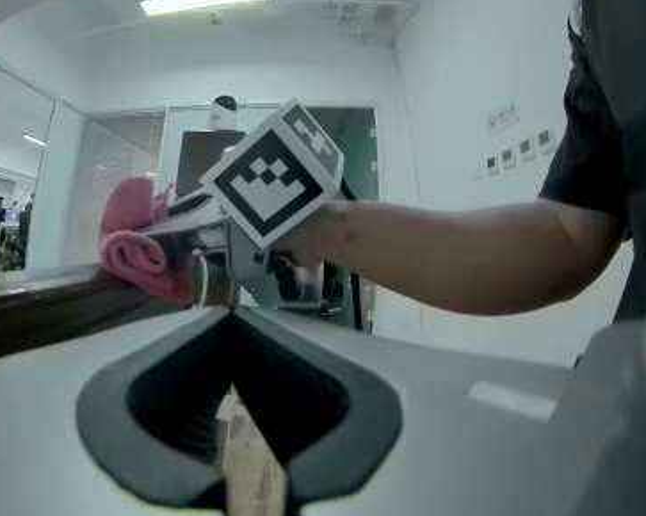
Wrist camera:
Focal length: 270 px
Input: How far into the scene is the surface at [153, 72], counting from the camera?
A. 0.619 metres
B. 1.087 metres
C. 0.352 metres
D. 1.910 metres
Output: D.
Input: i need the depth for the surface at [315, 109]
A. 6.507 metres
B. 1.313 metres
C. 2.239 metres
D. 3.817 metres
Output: C.
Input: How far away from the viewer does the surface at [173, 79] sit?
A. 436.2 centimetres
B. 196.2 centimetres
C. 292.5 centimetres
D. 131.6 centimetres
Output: B.
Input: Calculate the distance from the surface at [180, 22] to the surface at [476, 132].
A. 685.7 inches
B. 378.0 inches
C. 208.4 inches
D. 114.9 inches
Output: D.
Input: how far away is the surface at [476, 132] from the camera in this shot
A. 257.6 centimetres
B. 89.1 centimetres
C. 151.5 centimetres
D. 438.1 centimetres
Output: C.
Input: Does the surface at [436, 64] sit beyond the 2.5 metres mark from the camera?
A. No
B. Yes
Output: A.
